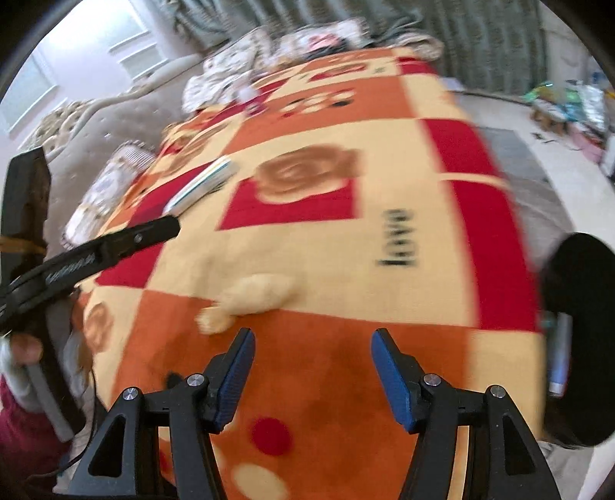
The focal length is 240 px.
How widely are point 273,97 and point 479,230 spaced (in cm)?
58.9

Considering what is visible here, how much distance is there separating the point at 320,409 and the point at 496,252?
0.527 ft

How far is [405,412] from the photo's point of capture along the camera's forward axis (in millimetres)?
66

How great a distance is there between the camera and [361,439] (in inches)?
4.32

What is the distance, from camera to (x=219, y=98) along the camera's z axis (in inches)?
46.60

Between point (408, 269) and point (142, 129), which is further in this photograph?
point (142, 129)

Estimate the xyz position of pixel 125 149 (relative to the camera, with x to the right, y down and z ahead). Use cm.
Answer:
(-97.4, -66.0, 84.4)

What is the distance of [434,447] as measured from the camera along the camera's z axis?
4.4 centimetres

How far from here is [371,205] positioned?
0.627 feet

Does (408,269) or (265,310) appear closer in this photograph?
(408,269)

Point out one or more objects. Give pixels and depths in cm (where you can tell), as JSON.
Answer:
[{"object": "crumpled cream tissue", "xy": [250, 302], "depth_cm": 16.6}, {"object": "box", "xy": [204, 185], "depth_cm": 30.3}, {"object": "padded headboard", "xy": [115, 115]}, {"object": "bottle", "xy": [252, 102], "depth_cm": 41.2}]

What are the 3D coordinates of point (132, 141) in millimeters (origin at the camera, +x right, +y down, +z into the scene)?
(-986, -732, 887)

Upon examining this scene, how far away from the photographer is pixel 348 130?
26.9 centimetres

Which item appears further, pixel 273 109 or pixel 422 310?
pixel 273 109

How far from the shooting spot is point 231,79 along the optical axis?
1207 millimetres

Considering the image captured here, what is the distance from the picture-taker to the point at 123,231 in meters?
0.130

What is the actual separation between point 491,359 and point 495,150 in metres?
0.225

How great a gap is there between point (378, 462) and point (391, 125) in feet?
1.098
